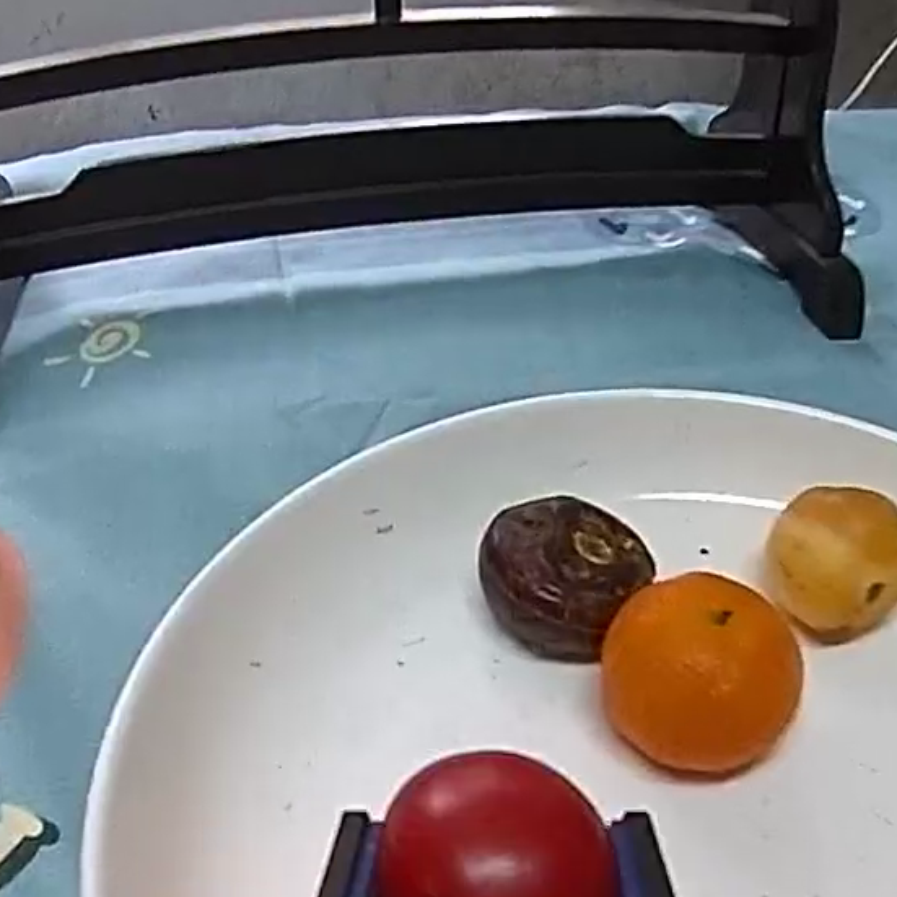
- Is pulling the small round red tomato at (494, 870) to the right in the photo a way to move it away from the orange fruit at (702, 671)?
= no
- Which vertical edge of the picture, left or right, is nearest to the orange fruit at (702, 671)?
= right
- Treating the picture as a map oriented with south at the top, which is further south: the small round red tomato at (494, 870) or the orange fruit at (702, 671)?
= the orange fruit
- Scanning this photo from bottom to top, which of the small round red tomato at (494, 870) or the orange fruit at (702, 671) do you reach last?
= the orange fruit
